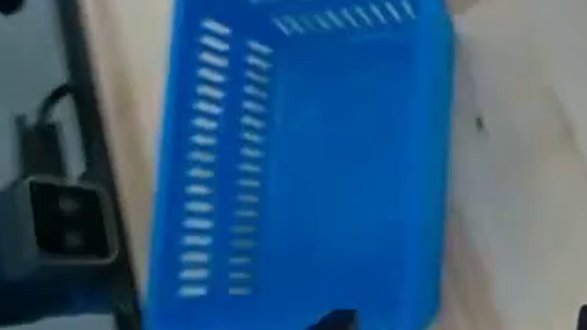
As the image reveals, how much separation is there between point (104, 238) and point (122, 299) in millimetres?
32

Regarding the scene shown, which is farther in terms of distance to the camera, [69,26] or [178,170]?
[69,26]

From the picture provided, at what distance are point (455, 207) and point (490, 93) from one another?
0.155ft

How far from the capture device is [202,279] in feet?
0.81

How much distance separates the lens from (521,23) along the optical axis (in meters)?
0.23

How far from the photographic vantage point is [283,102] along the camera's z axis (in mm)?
283

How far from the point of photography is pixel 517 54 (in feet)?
0.75

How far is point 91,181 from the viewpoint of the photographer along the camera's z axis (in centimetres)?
33.2

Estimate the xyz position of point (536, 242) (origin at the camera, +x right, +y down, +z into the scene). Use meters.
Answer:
(0.090, 0.028, 0.211)

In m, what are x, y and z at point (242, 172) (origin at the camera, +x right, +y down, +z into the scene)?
(-0.021, 0.004, 0.272)

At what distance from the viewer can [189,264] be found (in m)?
0.24

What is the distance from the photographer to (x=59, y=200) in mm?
311

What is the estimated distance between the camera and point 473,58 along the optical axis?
0.24m

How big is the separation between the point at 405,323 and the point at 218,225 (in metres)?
0.10

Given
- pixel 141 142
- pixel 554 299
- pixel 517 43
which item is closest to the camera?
pixel 554 299

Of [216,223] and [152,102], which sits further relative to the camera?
[152,102]

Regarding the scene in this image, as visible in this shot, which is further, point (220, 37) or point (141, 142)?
point (141, 142)

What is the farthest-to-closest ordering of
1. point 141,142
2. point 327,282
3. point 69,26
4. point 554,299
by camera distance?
1. point 69,26
2. point 141,142
3. point 327,282
4. point 554,299

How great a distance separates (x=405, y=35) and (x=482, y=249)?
96 mm

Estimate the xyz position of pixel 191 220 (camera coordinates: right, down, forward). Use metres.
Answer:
(-0.039, 0.022, 0.247)

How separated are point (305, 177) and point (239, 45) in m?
0.06

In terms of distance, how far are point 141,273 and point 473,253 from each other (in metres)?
0.17

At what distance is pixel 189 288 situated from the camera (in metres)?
0.24
